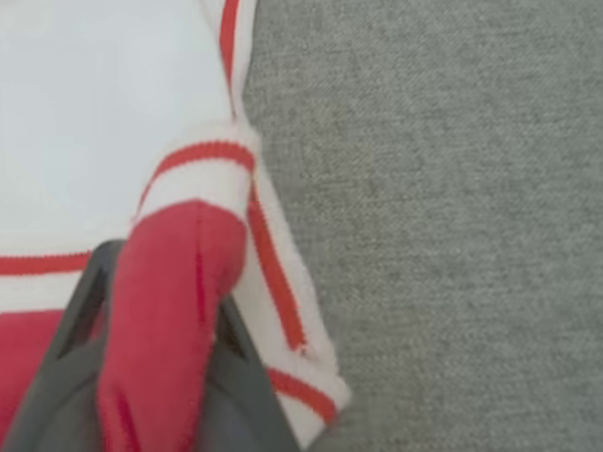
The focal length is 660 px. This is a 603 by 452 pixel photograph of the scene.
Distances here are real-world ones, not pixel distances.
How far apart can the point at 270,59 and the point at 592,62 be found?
0.068m

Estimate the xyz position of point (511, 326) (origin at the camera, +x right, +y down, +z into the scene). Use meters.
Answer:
(0.035, 0.017, 0.119)

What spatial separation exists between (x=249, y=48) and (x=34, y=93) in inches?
2.03

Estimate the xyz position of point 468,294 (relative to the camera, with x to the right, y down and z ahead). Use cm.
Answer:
(2.8, 1.2, 12.2)

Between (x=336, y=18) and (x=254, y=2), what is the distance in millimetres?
21

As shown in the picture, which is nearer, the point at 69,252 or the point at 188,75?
the point at 69,252

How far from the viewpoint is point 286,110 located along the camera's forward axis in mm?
146

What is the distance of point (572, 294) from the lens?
0.123 metres

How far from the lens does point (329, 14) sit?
0.535 feet

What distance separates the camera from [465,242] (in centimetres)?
12.8

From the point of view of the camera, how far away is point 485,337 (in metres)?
0.118

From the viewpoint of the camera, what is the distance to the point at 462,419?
0.110 m

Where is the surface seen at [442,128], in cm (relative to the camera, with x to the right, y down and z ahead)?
(2.8, -2.0, 14.2)

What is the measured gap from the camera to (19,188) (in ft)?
0.429

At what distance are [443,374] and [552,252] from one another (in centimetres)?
3.2

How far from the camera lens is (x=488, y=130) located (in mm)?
142

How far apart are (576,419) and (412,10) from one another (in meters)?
0.098

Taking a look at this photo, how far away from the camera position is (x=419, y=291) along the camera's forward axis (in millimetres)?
122

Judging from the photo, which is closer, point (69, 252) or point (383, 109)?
point (69, 252)

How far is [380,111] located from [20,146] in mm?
78
